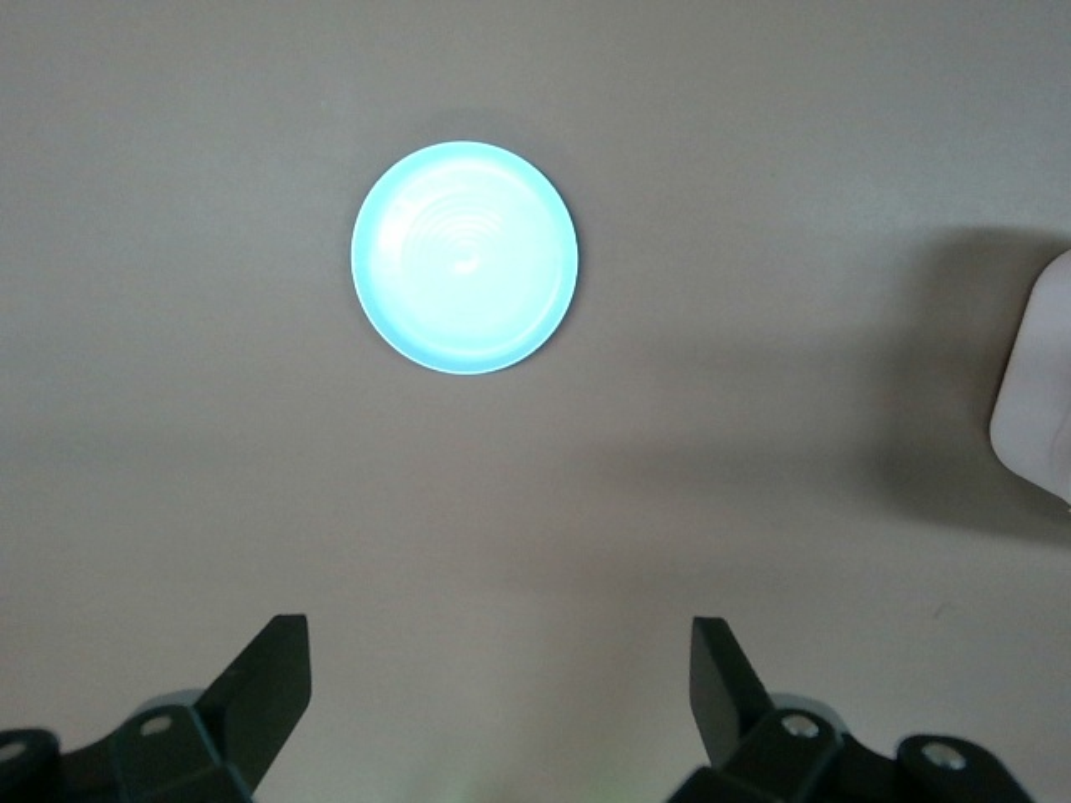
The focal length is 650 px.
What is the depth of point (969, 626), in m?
0.59
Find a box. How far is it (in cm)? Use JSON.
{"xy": [1041, 402], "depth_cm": 47.7}
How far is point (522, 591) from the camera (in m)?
0.61
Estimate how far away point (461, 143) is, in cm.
51.5
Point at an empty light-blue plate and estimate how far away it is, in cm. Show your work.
Position in the image: (466, 256)
Opposite edges: (464, 143), (464, 373)
Apparent size = 373 - 143 = 230 px
Actual size ≈ 18.7 cm
Depth = focal length · actual size / apparent size = 650 · 18.7 / 230 = 52.8 cm
